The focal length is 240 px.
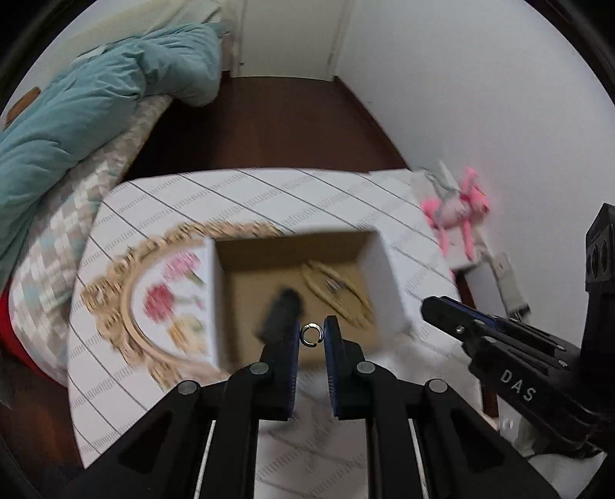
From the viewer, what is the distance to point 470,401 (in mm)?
234

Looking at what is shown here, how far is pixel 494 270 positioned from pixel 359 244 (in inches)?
28.17

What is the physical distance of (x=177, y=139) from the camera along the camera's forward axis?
39.65 inches

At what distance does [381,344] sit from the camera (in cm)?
26.0

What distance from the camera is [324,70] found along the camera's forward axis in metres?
1.632

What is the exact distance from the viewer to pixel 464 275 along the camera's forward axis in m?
0.812

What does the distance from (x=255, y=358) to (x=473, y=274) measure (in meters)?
0.880

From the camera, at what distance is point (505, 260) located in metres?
0.602

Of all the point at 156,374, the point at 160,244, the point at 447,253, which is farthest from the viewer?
the point at 447,253

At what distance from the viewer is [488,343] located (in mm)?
86

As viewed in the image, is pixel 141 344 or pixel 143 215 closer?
pixel 141 344

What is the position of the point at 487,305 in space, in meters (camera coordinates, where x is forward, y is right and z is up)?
(0.692, 0.668, -0.166)

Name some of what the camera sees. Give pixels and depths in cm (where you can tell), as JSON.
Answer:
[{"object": "grid cloth", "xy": [269, 192], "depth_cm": 33.9}, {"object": "pink plush toy", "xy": [457, 211], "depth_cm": 68.3}, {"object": "small silver ring", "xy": [310, 334]}, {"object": "gold-framed floral tray", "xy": [154, 292], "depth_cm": 23.8}, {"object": "teal duvet", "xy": [77, 126]}, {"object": "open cardboard box", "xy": [379, 257], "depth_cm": 25.2}]

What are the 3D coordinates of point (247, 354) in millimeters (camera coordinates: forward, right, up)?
(228, -65, -98)

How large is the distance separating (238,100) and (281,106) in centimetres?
31.4

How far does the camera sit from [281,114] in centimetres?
126.0

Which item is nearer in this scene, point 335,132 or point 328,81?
point 335,132

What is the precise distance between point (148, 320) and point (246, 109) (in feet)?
4.833
